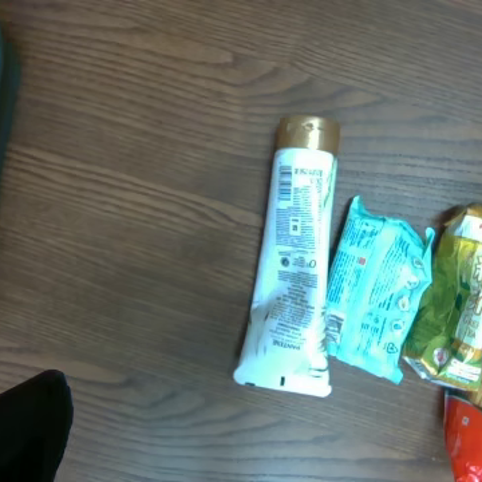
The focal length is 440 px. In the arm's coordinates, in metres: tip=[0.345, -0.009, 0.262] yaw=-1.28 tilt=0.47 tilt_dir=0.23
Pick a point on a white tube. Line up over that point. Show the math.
White tube: at (283, 356)
Where the gripper would land: (281, 290)
Offset right in the image ≈ 0.002 m
Offset up in the image ≈ -0.051 m
Image right, in the arm's axes = (cos(yaw), sin(yaw)) = (cos(-1.28), sin(-1.28)) = (0.287, -0.958)
Image up, in the arm's axes = (-sin(yaw), cos(yaw)) = (0.958, 0.287)
Move = offset right × image right + offset up × image up = 0.002 × (0.287, -0.958) + (-0.051) × (0.958, 0.287) = (-0.048, -0.017) m
New position = tip + move = (0.345, -0.009) + (-0.048, -0.017) = (0.297, -0.026) m
Distance to move = √((-0.048)² + (-0.017)²) = 0.051 m
Lined up to begin with (within 0.02 m)? 0.051 ≥ 0.02, so no
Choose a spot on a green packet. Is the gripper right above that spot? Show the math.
Green packet: at (380, 276)
Where the gripper would land: (281, 290)
Offset right in the image ≈ 0.077 m
Offset up in the image ≈ 0.011 m
Image right, in the arm's axes = (cos(yaw), sin(yaw)) = (cos(-1.28), sin(-1.28)) = (0.287, -0.958)
Image up, in the arm's axes = (-sin(yaw), cos(yaw)) = (0.958, 0.287)
Move = offset right × image right + offset up × image up = 0.077 × (0.287, -0.958) + 0.011 × (0.958, 0.287) = (0.033, -0.071) m
New position = tip + move = (0.345, -0.009) + (0.033, -0.071) = (0.378, -0.080) m
Distance to move = √(0.033² + (-0.071)²) = 0.078 m
Lined up (within 0.02 m)? 0.078 ≥ 0.02, so no
